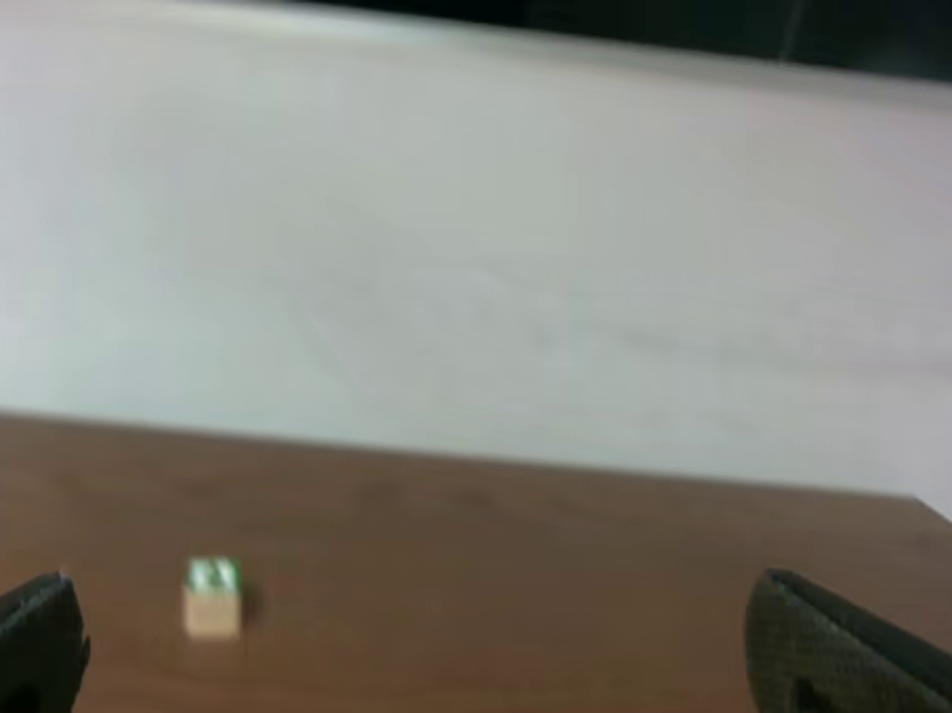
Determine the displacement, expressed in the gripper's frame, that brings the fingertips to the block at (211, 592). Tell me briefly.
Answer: You'd move 0.112 meters left, 0.204 meters down and 0.232 meters forward.
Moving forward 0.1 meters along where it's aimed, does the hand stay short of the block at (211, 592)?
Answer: yes
